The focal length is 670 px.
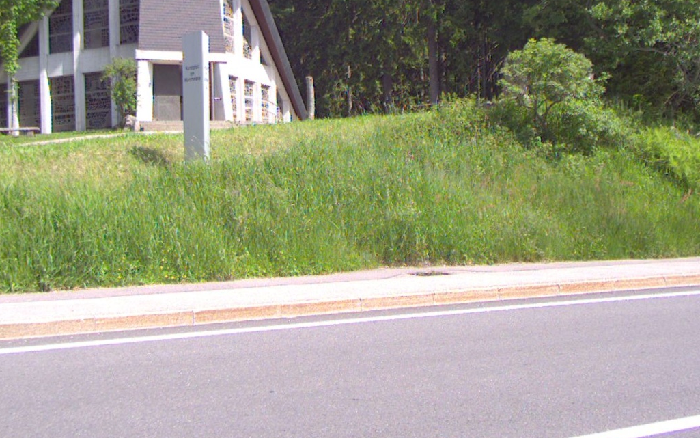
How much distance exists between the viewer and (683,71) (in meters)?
20.9

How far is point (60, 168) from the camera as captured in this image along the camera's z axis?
9.64m

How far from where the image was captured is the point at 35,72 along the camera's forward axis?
2940 cm

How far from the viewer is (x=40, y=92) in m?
29.3

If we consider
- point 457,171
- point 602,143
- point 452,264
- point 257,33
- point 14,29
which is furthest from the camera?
point 257,33

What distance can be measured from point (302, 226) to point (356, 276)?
6.12 feet

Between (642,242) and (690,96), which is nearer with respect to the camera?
(642,242)

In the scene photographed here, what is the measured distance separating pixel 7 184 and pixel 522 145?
1088cm

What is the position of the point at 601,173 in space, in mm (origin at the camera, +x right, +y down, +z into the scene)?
(5338, -971, 15293)

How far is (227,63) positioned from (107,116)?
6317mm

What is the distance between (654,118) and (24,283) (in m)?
16.4

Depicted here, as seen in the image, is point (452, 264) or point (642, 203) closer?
point (452, 264)

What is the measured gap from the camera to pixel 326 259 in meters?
10.7

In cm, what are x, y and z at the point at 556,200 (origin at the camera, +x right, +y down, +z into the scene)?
(392, -36, 1362)

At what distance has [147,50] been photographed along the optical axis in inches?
1039

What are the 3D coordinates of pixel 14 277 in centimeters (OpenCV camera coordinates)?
(-435, 75, 832)

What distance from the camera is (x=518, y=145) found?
15363mm

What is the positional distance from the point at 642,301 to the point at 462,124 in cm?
774

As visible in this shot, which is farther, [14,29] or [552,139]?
[14,29]

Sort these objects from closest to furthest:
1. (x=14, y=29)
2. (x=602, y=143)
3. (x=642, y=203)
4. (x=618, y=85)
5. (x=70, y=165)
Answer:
(x=70, y=165) → (x=642, y=203) → (x=602, y=143) → (x=618, y=85) → (x=14, y=29)

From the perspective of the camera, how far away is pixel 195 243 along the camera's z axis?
965 cm

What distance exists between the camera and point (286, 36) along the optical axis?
54651 mm

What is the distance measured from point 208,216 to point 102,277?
1963mm
